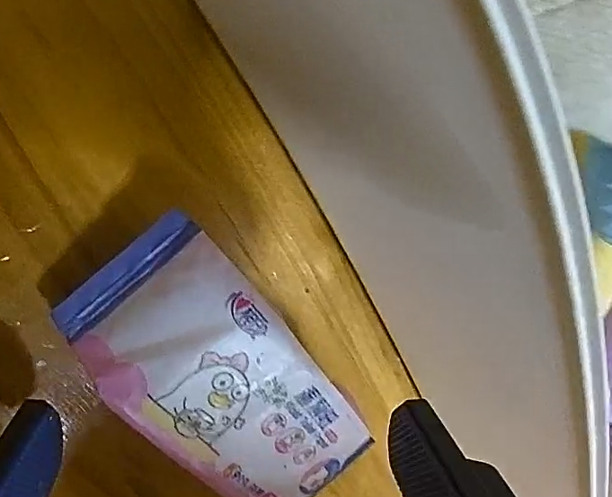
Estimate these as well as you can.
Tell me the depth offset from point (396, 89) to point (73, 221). ~0.8 inches.
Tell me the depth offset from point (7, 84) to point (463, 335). ~1.7 inches.
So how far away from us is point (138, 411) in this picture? ~4.7 inches.
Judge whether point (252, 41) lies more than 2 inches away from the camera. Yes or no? Yes.
